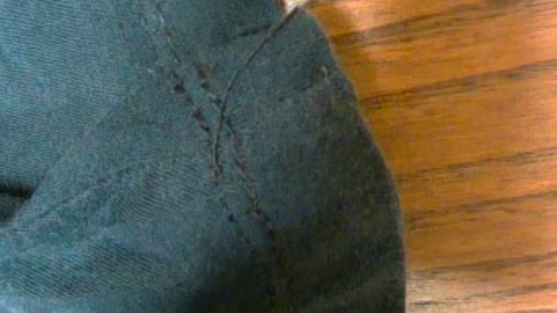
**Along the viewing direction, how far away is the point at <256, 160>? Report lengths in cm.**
About 8.3 centimeters.

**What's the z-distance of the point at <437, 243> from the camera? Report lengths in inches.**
3.4 inches from the camera.

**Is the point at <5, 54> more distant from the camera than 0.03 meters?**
Yes

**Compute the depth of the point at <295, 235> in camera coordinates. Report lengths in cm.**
Looks like 8.6 centimeters.

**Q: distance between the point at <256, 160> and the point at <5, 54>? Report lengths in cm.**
My estimate is 4.4 centimeters.

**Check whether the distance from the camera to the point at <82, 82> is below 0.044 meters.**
No

